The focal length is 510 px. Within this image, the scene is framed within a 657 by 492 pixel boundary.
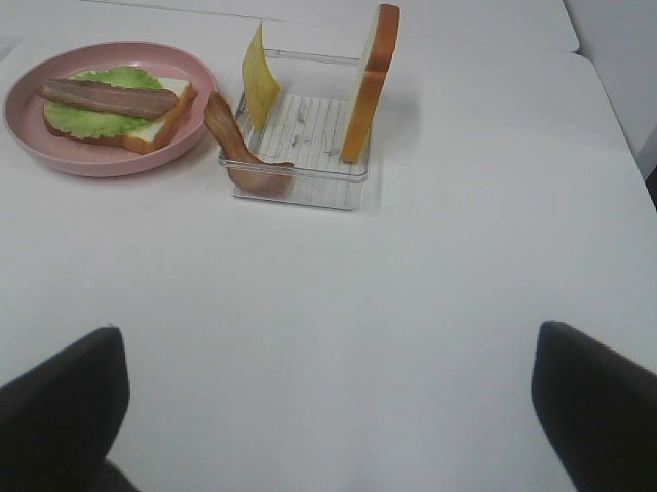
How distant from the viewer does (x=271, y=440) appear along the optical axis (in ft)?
1.12

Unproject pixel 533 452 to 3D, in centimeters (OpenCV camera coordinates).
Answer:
(13.6, 15.0, 34.4)

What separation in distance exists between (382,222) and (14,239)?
0.32 meters

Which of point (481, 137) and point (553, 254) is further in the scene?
point (481, 137)

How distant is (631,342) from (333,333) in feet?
0.76

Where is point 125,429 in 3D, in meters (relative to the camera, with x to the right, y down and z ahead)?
(-0.134, 0.134, 0.342)

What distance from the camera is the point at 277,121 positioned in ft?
1.83

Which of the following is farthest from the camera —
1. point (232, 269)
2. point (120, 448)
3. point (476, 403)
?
point (232, 269)

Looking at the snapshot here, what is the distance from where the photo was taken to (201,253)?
439mm

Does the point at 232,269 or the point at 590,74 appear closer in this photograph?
the point at 232,269

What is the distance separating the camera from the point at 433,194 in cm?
49.9

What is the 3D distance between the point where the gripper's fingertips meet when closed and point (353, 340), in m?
0.28

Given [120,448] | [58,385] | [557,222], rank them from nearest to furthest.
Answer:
1. [58,385]
2. [120,448]
3. [557,222]

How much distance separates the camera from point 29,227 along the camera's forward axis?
0.45 meters

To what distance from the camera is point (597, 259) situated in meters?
0.46

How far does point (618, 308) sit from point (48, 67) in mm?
600

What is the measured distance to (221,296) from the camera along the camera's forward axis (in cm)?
41.2

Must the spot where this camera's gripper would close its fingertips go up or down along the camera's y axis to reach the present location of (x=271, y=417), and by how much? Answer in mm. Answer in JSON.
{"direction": "down", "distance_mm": 99}

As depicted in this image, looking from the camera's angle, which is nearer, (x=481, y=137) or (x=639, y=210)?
(x=639, y=210)

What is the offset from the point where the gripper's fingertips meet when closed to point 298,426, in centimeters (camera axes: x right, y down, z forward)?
(-2.1, 10.4, 22.8)

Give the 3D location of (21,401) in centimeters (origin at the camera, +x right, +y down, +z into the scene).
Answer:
(-5.0, 2.8, 8.4)

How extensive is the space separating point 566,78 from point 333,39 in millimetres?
296

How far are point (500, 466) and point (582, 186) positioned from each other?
30.1 cm

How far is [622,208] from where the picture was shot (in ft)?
1.63

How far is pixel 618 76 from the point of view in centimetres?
60.1

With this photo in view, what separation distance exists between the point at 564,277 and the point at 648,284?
2.78 inches

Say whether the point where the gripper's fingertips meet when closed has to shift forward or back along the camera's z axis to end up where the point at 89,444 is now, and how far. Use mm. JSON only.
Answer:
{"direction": "back", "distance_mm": 18}
